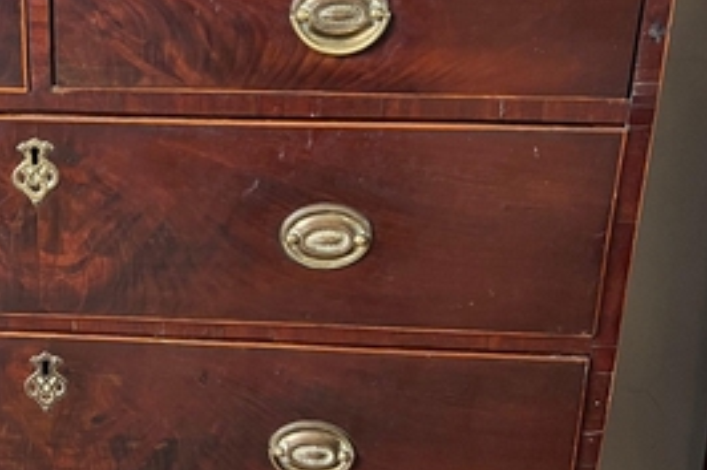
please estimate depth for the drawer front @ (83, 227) 71.5 inches
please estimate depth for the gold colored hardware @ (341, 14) 67.3 inches
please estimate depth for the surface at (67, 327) 73.2 inches
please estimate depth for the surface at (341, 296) 71.6 inches
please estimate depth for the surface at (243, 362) 73.1 inches
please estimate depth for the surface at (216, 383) 73.5 inches
